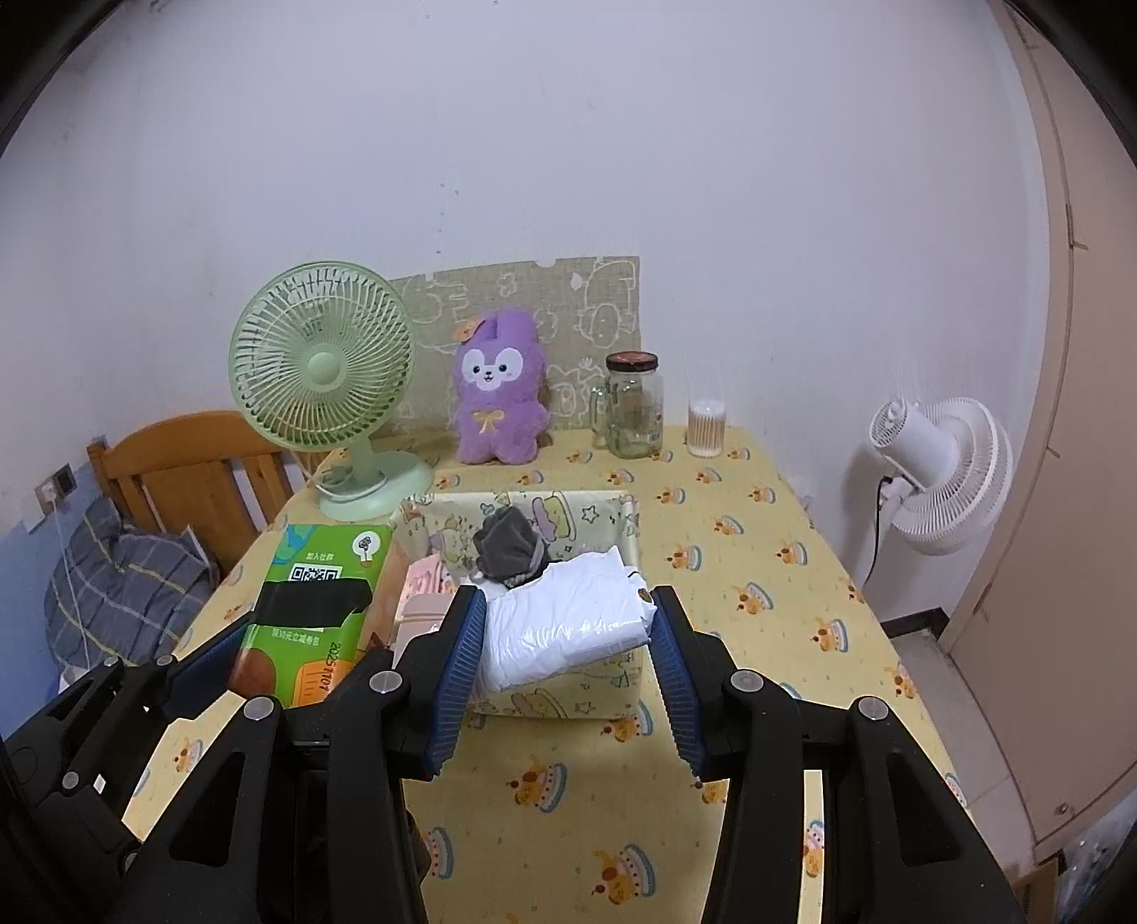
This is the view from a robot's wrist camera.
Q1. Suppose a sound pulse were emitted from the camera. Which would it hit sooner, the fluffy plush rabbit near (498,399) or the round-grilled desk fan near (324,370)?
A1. The round-grilled desk fan

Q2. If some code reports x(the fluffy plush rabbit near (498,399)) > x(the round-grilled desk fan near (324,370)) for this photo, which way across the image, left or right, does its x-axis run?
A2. Right

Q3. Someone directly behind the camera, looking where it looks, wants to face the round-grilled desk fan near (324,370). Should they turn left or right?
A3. Left

